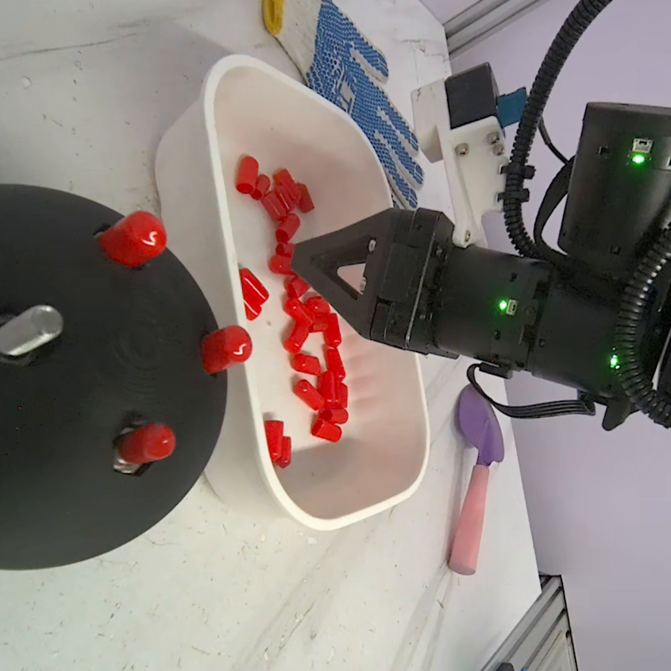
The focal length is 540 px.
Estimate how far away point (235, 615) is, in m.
0.308
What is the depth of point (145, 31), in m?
0.316
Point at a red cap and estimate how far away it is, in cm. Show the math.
Location: (132, 242)
Endpoints: (109, 257), (161, 222)
Apparent size = sqrt((161 - 109)^2 + (257 - 222)^2) = 63 px
Actual size: about 1.8 cm
Distance from the camera = focal length * actual size / apparent size = 540 * 1.8 / 63 = 15.4 cm
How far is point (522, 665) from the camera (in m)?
0.617
